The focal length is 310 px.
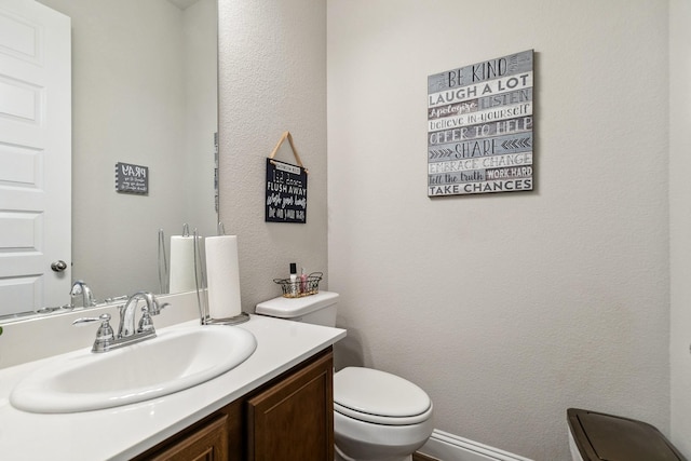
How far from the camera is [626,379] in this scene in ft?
3.86

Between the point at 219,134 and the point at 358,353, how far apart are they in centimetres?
137

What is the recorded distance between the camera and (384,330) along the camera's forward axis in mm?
1711

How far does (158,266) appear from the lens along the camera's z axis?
111 centimetres

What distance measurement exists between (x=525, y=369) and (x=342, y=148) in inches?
56.7

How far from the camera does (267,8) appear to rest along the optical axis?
151 cm

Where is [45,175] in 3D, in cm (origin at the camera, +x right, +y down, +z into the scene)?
(-81, -15, 84)

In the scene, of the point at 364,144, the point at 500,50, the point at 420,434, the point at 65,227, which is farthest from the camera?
the point at 364,144

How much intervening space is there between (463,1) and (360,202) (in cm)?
109

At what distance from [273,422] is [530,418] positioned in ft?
3.81

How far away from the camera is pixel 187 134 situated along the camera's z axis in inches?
47.8

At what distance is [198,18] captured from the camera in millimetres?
1238

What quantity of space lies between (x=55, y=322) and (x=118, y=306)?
0.15m

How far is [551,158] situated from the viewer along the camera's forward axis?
130 centimetres

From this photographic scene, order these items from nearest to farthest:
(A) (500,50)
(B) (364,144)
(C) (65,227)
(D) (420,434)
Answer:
(C) (65,227), (D) (420,434), (A) (500,50), (B) (364,144)

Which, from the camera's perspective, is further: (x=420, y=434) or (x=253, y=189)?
(x=253, y=189)

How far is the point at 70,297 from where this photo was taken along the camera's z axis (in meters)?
0.88

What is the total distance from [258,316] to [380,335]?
2.43 ft

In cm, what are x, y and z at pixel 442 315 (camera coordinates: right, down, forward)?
(48, 42, 154)

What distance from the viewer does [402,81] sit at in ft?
5.39

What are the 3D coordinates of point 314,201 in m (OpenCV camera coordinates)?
(-0.18, -0.17, 1.82)

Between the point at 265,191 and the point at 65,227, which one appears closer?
the point at 65,227

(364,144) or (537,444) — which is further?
(364,144)
